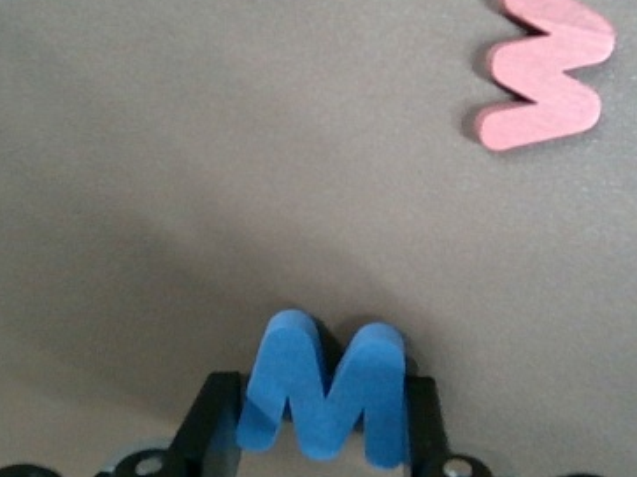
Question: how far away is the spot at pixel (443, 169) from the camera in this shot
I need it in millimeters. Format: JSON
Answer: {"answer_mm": 146}

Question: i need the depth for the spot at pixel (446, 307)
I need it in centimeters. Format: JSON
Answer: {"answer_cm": 15.5}

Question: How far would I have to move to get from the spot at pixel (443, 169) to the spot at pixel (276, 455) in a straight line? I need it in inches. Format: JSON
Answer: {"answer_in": 3.1}

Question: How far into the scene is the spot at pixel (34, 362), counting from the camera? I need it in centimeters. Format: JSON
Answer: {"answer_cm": 16.6}

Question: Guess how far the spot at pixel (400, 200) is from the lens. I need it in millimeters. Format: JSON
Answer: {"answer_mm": 149}

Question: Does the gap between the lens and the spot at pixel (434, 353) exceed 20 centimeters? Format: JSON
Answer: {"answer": false}

